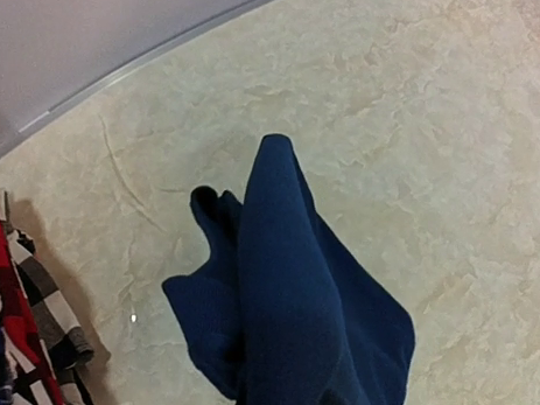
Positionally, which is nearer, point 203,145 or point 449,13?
point 203,145

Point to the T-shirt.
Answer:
[302,319]

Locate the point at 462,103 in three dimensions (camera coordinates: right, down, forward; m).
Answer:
(0.213, -0.109, 0.396)

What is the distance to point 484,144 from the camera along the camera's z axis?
14.85 inches

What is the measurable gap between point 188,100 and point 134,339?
241mm

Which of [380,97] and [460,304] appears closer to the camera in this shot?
[460,304]

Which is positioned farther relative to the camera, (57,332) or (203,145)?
(203,145)

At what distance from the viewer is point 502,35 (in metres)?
0.435

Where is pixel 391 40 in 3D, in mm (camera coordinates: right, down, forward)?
(143, -191, 427)

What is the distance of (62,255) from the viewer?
344mm

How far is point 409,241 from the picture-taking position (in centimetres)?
34.3

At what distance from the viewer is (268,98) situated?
1.309 feet

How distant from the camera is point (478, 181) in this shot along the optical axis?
1.190ft

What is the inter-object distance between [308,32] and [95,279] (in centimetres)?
35.1

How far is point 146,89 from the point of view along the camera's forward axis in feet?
1.337

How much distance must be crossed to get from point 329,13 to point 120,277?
0.378 m

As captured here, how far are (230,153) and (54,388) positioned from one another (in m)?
0.256

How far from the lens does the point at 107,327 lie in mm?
321
